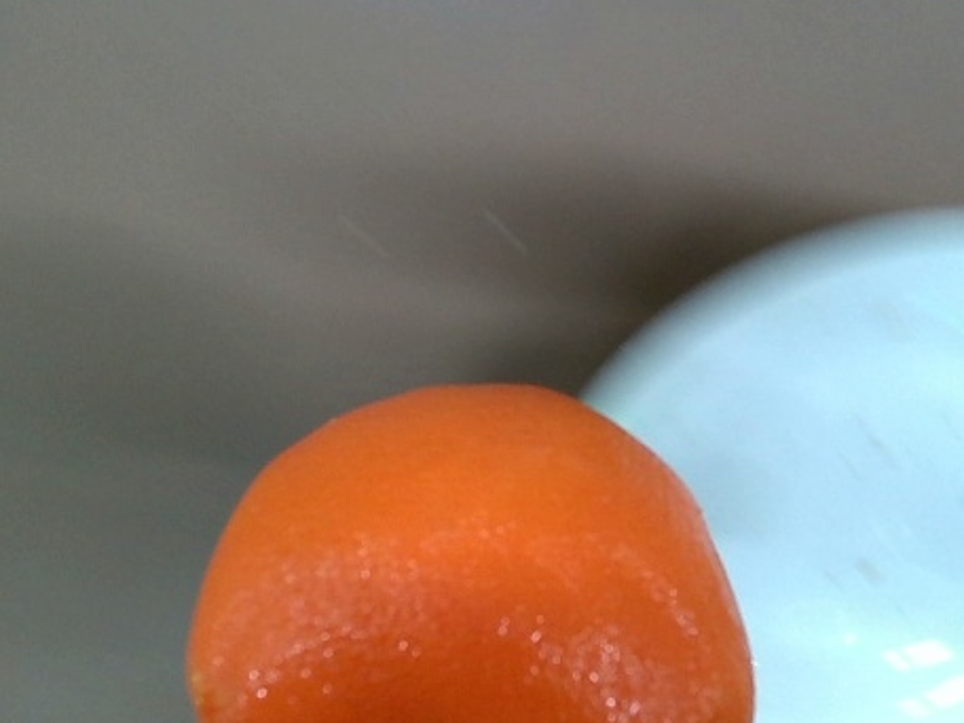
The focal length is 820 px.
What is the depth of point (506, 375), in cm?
26.1
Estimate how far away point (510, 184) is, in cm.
23.4
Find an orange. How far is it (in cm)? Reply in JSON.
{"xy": [468, 645], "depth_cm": 9.2}
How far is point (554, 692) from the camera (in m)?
0.092
